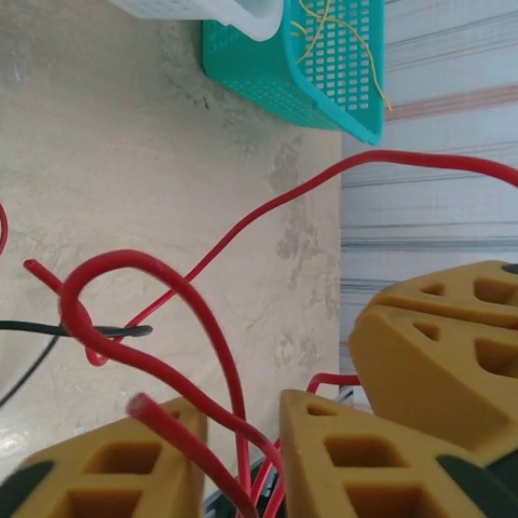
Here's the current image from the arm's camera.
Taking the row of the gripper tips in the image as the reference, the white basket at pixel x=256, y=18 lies above it.
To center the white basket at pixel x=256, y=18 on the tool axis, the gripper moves 1.0 centimeters to the right and 9.1 centimeters up.
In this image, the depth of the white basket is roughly 26.5 centimeters.
